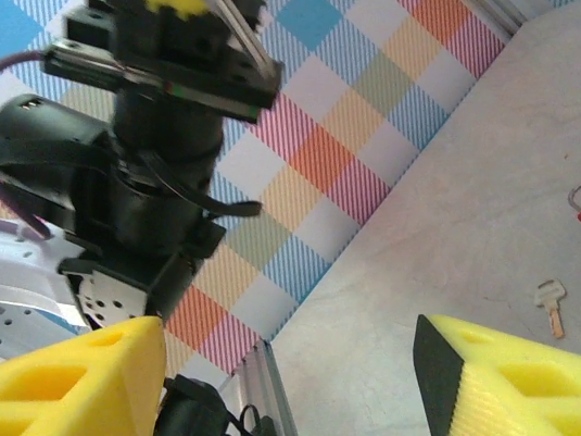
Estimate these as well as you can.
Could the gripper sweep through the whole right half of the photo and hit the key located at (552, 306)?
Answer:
Yes.
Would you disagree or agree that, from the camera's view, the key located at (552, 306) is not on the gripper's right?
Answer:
Disagree.
